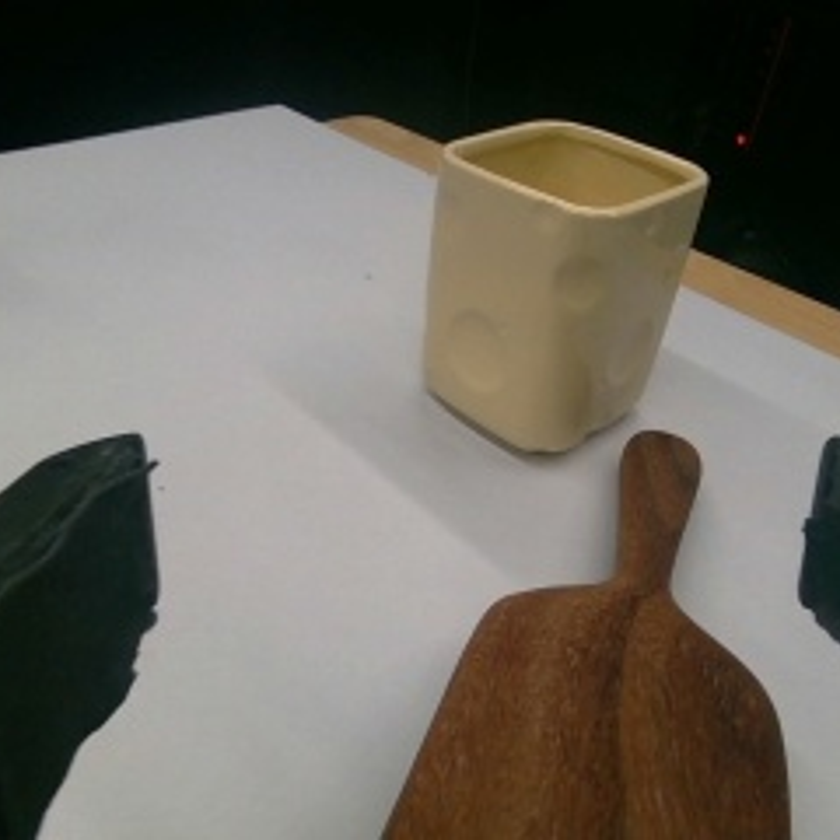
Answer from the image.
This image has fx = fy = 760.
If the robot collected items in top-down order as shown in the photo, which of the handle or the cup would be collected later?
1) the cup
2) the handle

2

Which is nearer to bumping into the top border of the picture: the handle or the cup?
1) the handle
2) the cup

2

